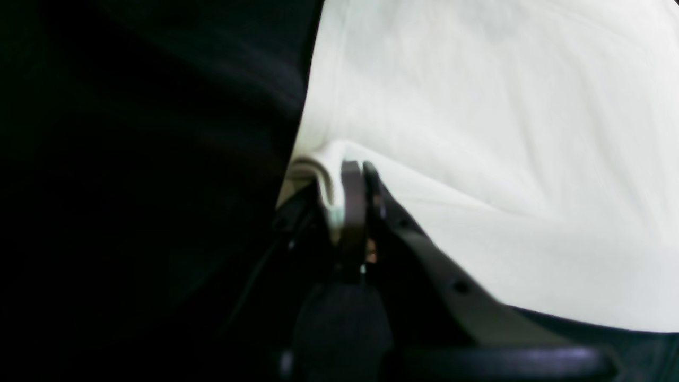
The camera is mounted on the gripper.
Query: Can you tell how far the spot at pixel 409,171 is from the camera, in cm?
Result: 18.7 cm
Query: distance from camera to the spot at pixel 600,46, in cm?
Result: 22.8 cm
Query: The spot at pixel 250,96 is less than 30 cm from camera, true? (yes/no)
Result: Yes
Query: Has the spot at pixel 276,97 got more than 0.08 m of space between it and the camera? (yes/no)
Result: Yes
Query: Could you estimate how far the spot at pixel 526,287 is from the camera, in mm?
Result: 183 mm
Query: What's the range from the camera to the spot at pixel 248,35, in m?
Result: 0.171 m
